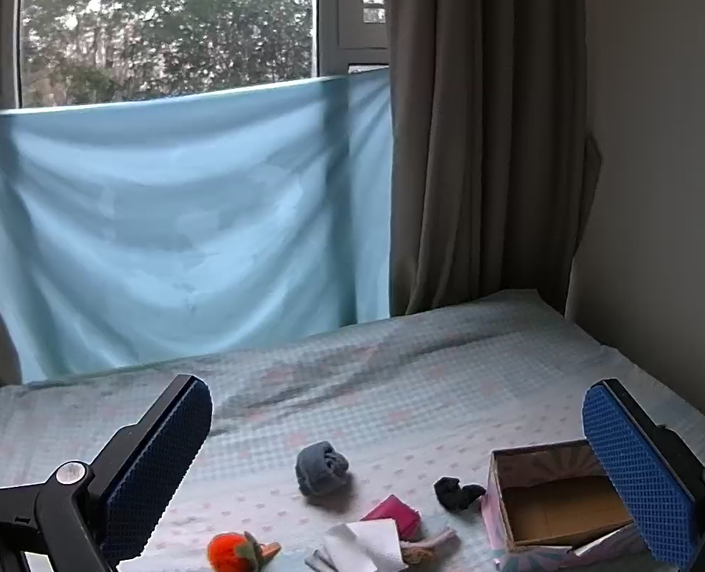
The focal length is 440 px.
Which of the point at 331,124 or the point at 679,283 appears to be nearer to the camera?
the point at 679,283

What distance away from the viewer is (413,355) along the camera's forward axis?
1.028 m

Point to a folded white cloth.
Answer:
[360, 552]

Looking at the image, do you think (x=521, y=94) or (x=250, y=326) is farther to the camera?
(x=250, y=326)

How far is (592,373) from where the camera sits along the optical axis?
3.089ft

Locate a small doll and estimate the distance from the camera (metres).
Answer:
(425, 546), 0.575 metres

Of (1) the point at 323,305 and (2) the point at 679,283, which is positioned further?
(1) the point at 323,305

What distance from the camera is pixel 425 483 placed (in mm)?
734

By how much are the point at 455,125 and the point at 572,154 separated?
0.385m

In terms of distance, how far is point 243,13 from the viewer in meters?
0.986

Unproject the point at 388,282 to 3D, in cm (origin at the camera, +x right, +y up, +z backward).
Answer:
(10.6, 1.1, -129.5)

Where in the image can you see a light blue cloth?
(170,217)

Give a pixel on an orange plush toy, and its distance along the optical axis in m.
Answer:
(238, 558), 0.537 m

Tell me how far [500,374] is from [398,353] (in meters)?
0.245

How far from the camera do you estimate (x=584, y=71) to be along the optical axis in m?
0.986

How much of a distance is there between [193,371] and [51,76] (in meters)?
0.883

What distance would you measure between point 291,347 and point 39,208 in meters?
0.788

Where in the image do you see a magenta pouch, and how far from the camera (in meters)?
[395,514], 0.634 meters

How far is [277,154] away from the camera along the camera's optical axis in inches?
43.21

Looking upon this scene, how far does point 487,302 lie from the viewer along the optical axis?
3.892 feet

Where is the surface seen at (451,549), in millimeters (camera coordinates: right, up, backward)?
(146, -426, -603)

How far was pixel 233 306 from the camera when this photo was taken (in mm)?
1218

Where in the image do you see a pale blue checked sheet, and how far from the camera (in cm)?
[399, 389], 95.4 cm
